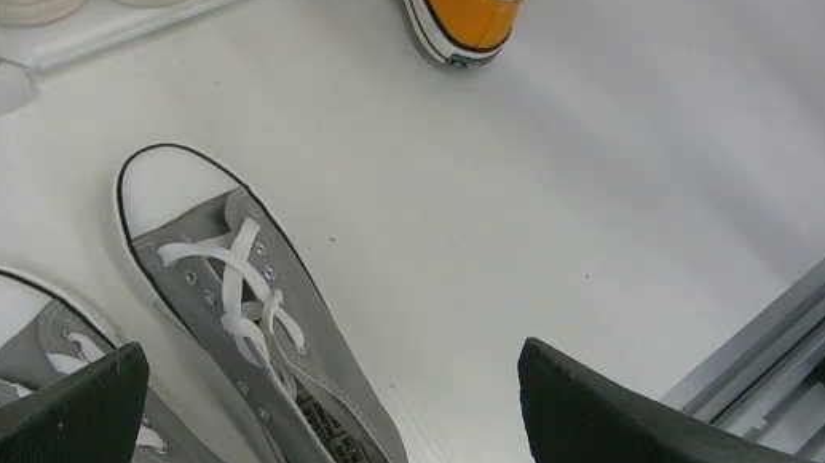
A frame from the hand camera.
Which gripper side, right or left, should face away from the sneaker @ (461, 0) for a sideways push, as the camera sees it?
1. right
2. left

2

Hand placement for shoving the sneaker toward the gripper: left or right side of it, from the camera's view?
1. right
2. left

1

